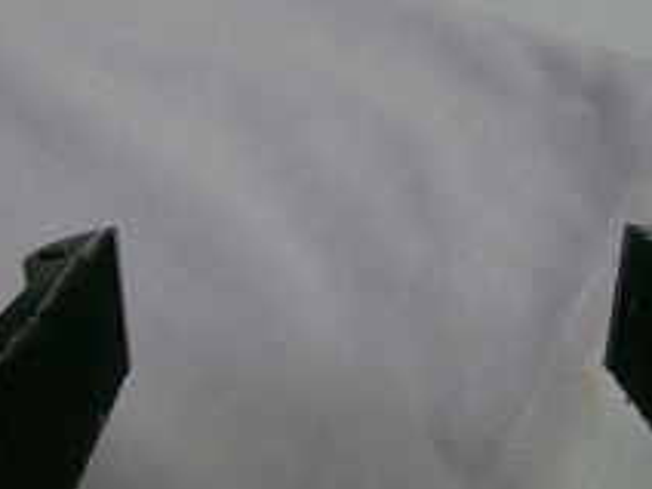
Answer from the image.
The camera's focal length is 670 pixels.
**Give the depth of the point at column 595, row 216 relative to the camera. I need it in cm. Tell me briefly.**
Roughly 18.5 centimeters from the viewpoint.

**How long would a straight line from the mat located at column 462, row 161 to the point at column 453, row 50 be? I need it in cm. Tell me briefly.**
Looks like 5.4 centimeters.

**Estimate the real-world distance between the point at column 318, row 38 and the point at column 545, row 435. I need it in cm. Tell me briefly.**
Looks like 15.3 centimeters.

